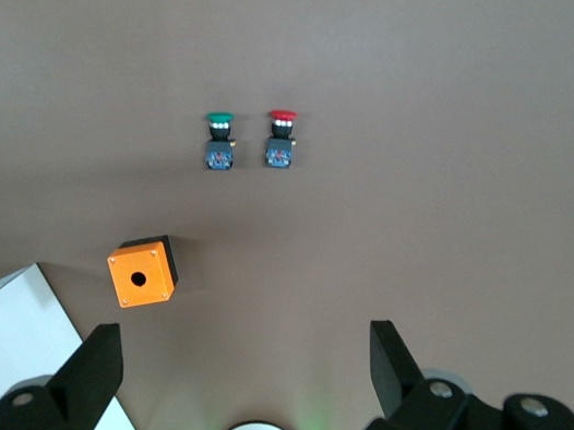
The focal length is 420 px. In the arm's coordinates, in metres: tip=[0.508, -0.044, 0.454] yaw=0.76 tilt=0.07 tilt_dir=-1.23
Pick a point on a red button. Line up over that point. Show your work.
Red button: pixel (282, 139)
Spot straight below the gripper: (272, 161)
Error right in the image ≈ 0.014 m
Error up in the image ≈ 0.029 m
Image right, in the arm's axes = (cos(yaw), sin(yaw)) = (cos(0.76), sin(0.76)) = (0.725, 0.689)
Image up, in the arm's axes = (-sin(yaw), cos(yaw)) = (-0.689, 0.725)
Move = error right × image right + error up × image up = 0.014 × (0.725, 0.689) + 0.029 × (-0.689, 0.725) = (-0.010, 0.031) m
New position = tip + move = (0.508, -0.044) + (-0.010, 0.031) = (0.498, -0.013) m
Distance to move = √((-0.010)² + 0.031²) = 0.033 m
Already lined up (within 0.02 m)? 0.033 ≥ 0.02, so no
